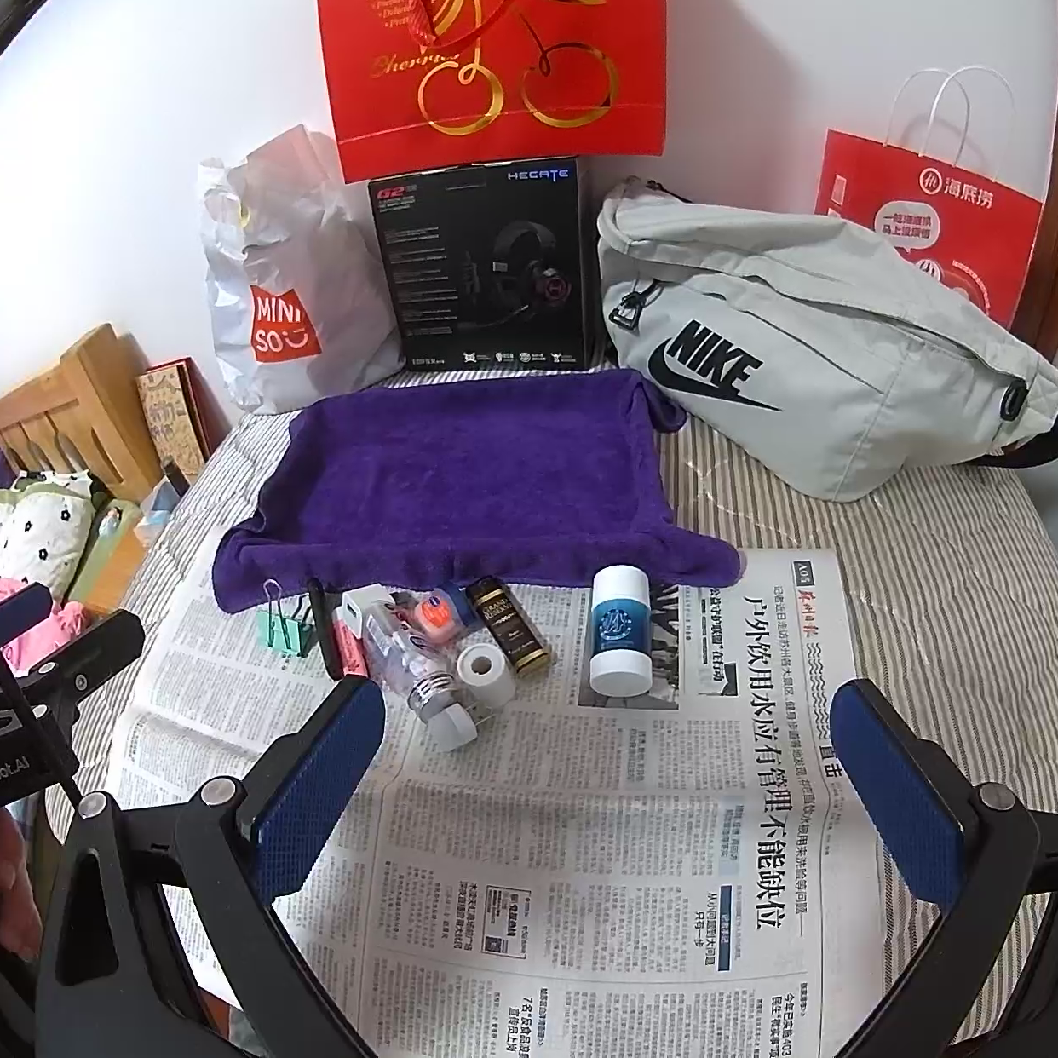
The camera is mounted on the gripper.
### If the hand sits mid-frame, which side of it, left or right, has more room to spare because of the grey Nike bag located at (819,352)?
Left

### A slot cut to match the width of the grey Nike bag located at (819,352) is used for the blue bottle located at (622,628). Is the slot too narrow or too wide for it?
Too wide

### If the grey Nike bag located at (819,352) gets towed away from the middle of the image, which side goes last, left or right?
Left

